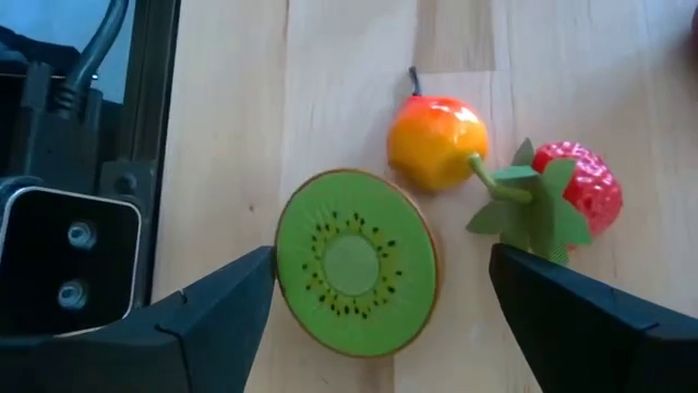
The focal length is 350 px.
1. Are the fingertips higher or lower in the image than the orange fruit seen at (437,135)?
lower
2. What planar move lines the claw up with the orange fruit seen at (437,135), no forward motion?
right by 0.5 inches, up by 1.4 inches
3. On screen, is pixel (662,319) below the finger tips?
yes
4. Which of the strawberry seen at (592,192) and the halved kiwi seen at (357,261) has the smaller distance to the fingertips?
the halved kiwi
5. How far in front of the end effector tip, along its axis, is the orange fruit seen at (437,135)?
0.4 inches
